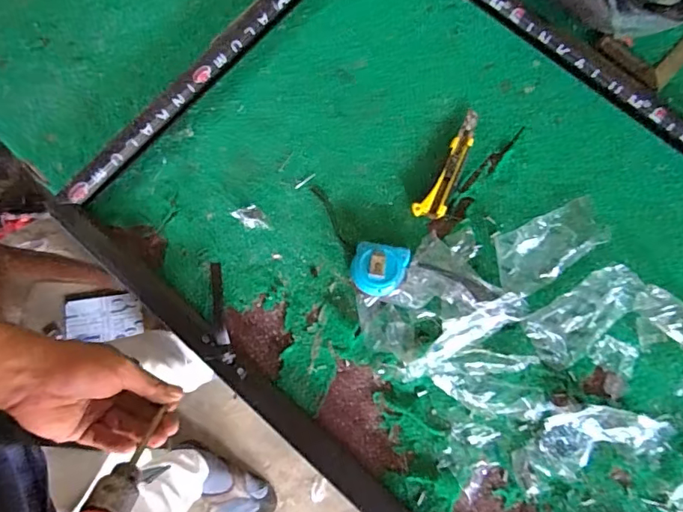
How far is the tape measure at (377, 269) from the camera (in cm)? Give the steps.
Edge pixels: (350, 265), (409, 265)
Actual size across the line of sight ≈ 7.6 cm
Size in the image = 409 − 350 = 59 px
Focal length ≈ 500 px
Distance from the camera = focal length × actual size ÷ size in the image = 500 × 7.6 ÷ 59 = 64.4 cm
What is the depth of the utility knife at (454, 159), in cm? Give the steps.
Edge pixels: (477, 114), (416, 217)
Actual size across the line of sight ≈ 16.5 cm
Size in the image = √((477 − 416)² + (217 − 114)²) = 120 px
Distance from the camera = focal length × actual size ÷ size in the image = 500 × 16.5 ÷ 120 = 68.8 cm
